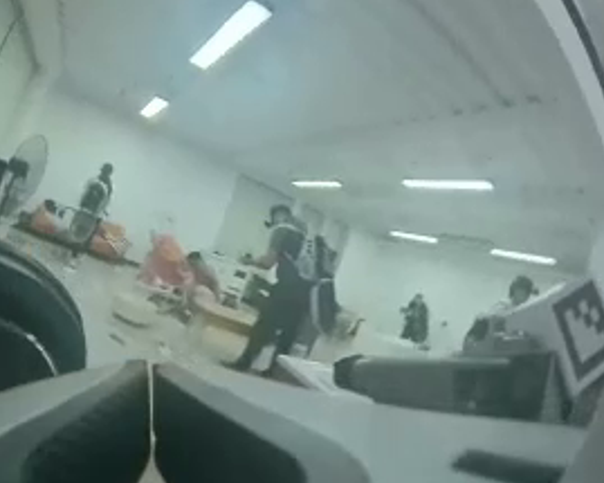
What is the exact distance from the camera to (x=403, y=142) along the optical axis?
4340mm

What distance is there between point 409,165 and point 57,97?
5889 millimetres

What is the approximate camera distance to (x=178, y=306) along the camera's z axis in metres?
4.227

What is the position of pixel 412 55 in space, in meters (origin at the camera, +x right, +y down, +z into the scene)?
(0.985, -1.448, 2.682)

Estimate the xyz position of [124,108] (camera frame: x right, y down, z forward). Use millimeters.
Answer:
(-3039, -2423, 5178)

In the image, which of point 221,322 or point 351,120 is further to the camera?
point 351,120

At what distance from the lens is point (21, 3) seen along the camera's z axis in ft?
6.587

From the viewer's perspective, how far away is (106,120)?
5084 millimetres

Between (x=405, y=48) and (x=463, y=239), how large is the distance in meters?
5.343

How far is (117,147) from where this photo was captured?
17.284 ft

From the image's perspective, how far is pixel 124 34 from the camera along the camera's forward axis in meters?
3.059

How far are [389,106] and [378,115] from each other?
0.935 ft

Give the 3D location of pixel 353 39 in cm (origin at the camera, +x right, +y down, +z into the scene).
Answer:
(52.4, -160.4, 263.7)

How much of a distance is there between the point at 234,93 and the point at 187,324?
118.44 inches

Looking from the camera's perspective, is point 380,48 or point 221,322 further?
point 221,322

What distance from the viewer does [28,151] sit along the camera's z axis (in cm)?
254.2

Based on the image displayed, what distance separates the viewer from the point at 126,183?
545.5 centimetres

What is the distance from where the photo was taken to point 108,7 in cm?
256.3

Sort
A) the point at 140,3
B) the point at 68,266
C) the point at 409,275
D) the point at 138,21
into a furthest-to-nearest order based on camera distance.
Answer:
the point at 409,275, the point at 68,266, the point at 138,21, the point at 140,3

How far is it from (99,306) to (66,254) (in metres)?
2.022

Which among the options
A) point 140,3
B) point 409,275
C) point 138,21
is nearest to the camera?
point 140,3

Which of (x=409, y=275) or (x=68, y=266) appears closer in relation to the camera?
(x=68, y=266)

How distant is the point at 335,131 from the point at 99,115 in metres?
4.072
